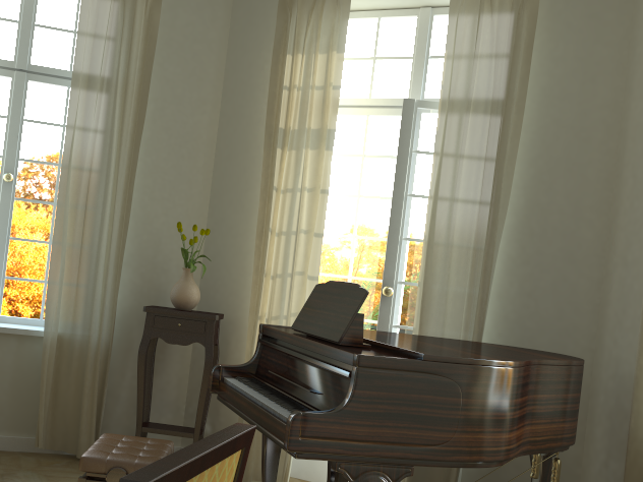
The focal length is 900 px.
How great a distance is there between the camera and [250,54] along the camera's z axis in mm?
6584

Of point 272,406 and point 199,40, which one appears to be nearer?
point 272,406

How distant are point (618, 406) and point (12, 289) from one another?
13.7 ft

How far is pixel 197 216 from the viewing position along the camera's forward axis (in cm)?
660

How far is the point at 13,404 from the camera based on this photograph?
243 inches

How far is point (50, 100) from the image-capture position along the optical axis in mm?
6567

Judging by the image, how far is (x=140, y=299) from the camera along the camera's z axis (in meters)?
6.46

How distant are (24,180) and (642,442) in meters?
4.47

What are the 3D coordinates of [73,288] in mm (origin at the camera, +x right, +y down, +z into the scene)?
(-1722, 328, 6178)

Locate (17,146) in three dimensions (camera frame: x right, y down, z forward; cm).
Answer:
(-221, -69, 646)

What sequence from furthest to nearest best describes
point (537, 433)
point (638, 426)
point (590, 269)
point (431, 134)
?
point (431, 134), point (590, 269), point (638, 426), point (537, 433)

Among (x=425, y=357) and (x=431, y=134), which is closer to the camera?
(x=425, y=357)

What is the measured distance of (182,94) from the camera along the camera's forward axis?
21.5 ft

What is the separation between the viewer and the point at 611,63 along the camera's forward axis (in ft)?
18.0

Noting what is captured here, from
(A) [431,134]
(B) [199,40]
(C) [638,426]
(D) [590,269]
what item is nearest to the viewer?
(C) [638,426]

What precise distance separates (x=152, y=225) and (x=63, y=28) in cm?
160

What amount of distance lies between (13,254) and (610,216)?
4087mm

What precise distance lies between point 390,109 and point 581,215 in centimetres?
161

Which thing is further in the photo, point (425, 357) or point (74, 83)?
point (74, 83)

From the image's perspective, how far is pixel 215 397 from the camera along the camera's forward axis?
254 inches

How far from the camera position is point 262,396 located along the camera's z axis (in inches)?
169

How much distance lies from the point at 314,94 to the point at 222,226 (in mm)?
1195

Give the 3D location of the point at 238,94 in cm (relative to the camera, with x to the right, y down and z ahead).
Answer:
(-61, -107, 660)
